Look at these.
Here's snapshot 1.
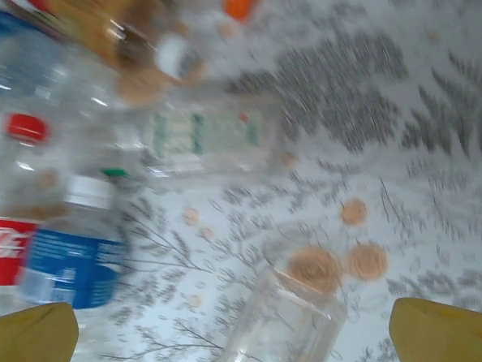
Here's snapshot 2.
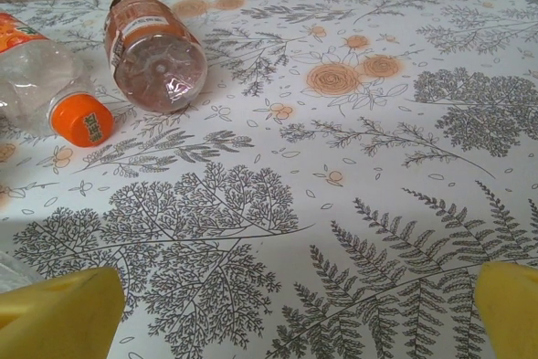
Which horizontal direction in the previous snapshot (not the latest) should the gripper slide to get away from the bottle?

Right

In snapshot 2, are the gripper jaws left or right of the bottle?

Right

